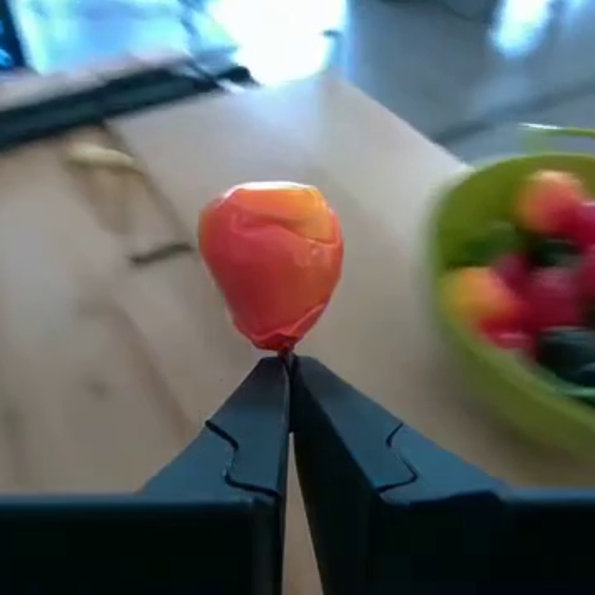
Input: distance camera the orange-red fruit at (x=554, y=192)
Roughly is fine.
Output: I'd say 24 cm.
